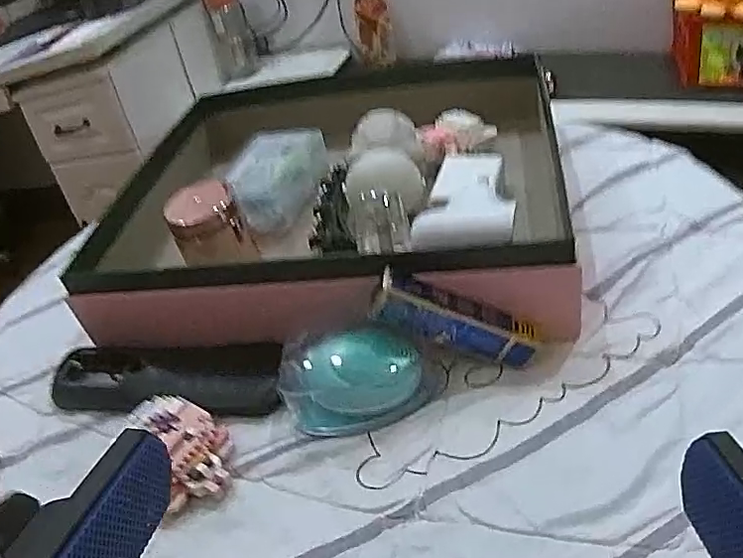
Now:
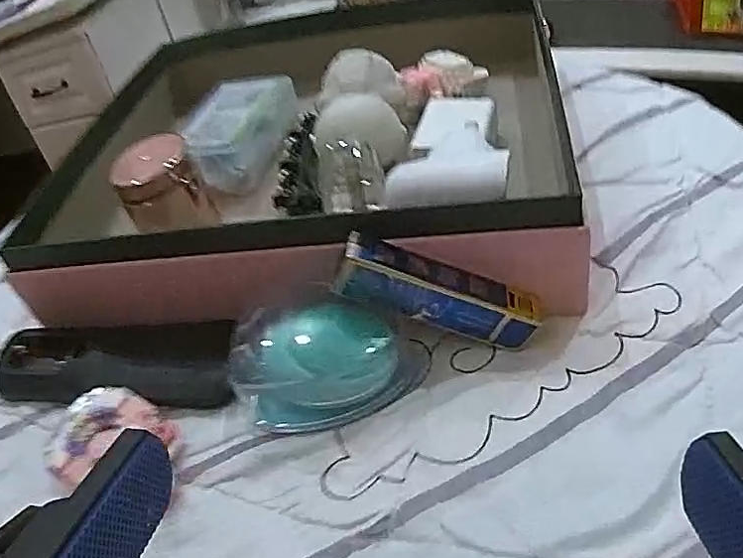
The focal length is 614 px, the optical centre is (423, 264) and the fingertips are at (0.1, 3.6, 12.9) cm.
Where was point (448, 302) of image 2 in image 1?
[464, 328]
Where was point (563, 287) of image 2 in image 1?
[560, 316]
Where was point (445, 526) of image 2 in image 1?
[461, 509]
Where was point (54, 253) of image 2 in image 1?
[112, 280]
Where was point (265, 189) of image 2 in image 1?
[299, 230]
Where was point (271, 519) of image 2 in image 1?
[312, 506]
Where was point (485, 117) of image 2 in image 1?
[494, 172]
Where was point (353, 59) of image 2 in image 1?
[381, 118]
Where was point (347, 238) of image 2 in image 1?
[382, 272]
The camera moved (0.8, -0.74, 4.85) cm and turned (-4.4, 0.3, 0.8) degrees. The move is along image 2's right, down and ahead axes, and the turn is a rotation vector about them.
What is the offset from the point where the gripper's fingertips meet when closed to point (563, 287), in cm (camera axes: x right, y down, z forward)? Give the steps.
In image 1: (560, 316)
Lens distortion: small
With the camera's turn undone = (560, 316) rotated by (4.4, -0.3, -0.8) degrees = (557, 267)
Disparity in y = 267 - 287 = -20 px
Pixels from centre = 267 - 264 = 3 px
Depth = (focal length * move down - pixels from centre * move ahead) / disparity = (614 * (-0.74) - 3 * 4.85) / (-20) = (-454.36 - 14.55) / (-20) = -468.91 / (-20) = 23.4 cm
Right of the camera ~ 5.5 cm
Down from the camera ~ 0.9 cm
Offset = (right, down, depth) - fingertips = (5.5, 0.9, 23.4) - (0.1, 3.6, 12.9) = (5.4, -2.7, 10.5) cm
Would the fingertips close on that exact spot? no
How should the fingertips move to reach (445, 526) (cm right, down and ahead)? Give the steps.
In image 1: (461, 509)
Lens distortion: significant, but it mostly cancels in the depth
With the camera's turn undone = (461, 509) rotated by (4.4, -0.3, -0.8) degrees = (460, 455)
Disparity in y = 455 - 526 = -71 px
Pixels from centre = 455 - 264 = 191 px
Depth = (focal length * move down - pixels from centre * move ahead) / disparity = (614 * (-0.74) - 191 * 4.85) / (-71) = (-454.36 - 926.35) / (-71) = -1380.71 / (-71) = 19.4 cm
Right of the camera ~ 0.8 cm
Down from the camera ~ 8.8 cm
Offset = (right, down, depth) - fingertips = (0.8, 8.8, 19.4) - (0.1, 3.6, 12.9) = (0.7, 5.2, 6.5) cm
Would the fingertips close on that exact spot? no
